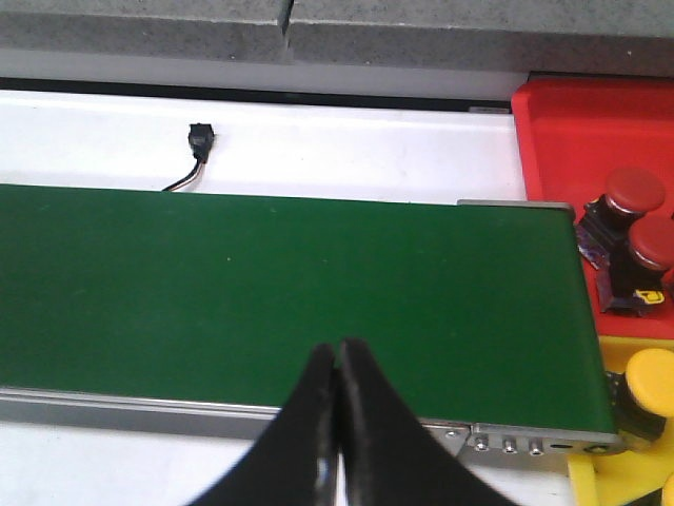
[request] Camera-to-spot at pixel x=163, y=46 range?
[reply] The depth is 47.4 cm.
[request] How much more depth does the spot at pixel x=30, y=101 have than the spot at pixel x=55, y=345?
[reply] It's 22.9 cm deeper.
[request] For this image, is the camera closer to the spot at pixel x=47, y=159 or not, when compared with the spot at pixel x=244, y=286? Reply YES or NO.
[reply] NO.
[request] Of the two, the spot at pixel x=588, y=42 and the spot at pixel x=490, y=345, which one is farther back?
[reply] The spot at pixel x=588, y=42 is further away.
